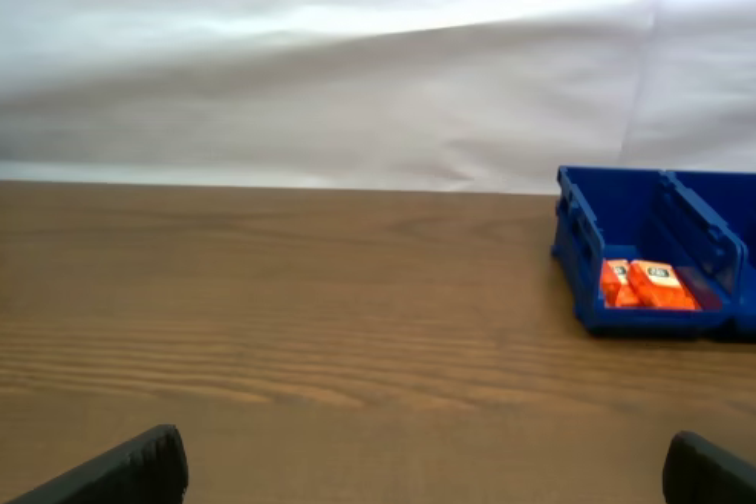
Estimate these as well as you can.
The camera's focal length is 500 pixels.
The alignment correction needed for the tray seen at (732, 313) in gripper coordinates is 209 mm right and 104 mm down.
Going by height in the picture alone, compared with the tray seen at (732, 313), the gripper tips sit lower.
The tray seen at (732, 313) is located 337 mm from the end effector's fingertips.
